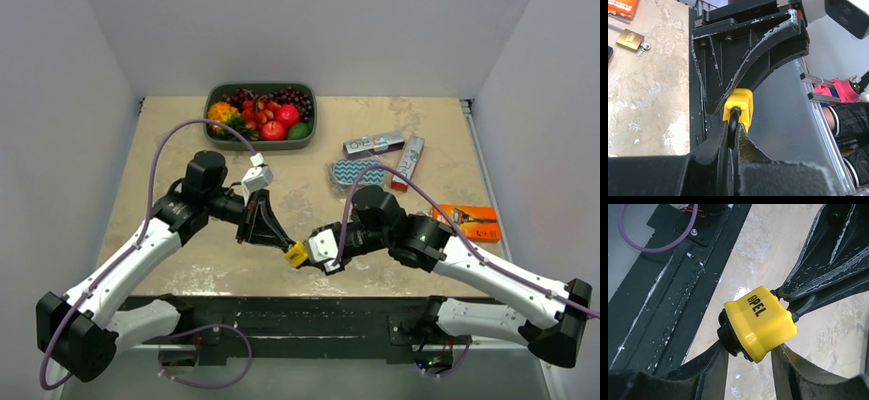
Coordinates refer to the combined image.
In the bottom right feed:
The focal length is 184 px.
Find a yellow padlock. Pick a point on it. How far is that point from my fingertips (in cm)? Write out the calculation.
Where the fingertips would meet: at (750, 340), depth: about 14.9 cm
Yellow padlock: at (757, 320), depth: about 11.1 cm
Forward = object depth - fingertip depth = 11.1 - 14.9 = -3.8 cm
Right of the fingertips: about 0.5 cm
Down from the fingertips: about -1.7 cm
Distance = sqrt(forward^2 + right^2 + down^2) = sqrt((-3.8)^2 + 0.5^2 + (-1.7)^2) = 4.2 cm
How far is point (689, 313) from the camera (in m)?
0.354
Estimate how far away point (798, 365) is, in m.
0.086
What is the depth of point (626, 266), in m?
0.319
